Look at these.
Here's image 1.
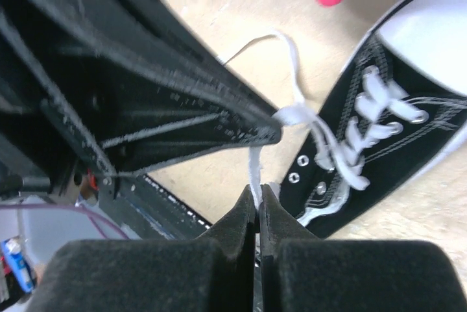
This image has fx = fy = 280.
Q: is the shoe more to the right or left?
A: right
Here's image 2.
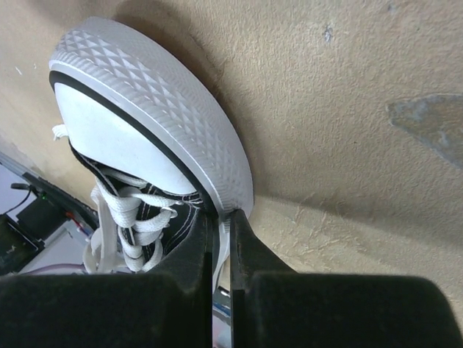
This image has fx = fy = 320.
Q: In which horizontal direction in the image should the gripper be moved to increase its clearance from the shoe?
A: right
